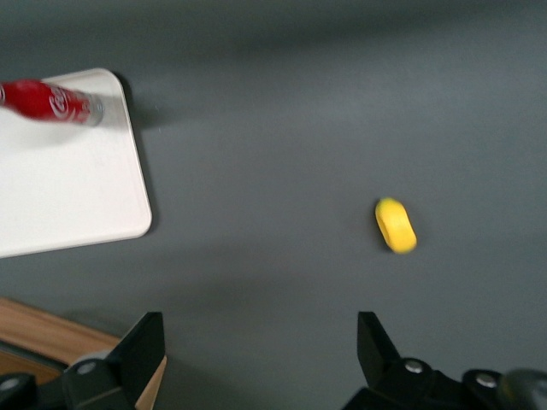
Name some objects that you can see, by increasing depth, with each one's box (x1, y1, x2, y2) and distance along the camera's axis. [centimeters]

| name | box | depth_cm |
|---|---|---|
| red bottle | [0, 79, 104, 126] | 39.2 |
| white tray | [0, 68, 151, 257] | 53.3 |

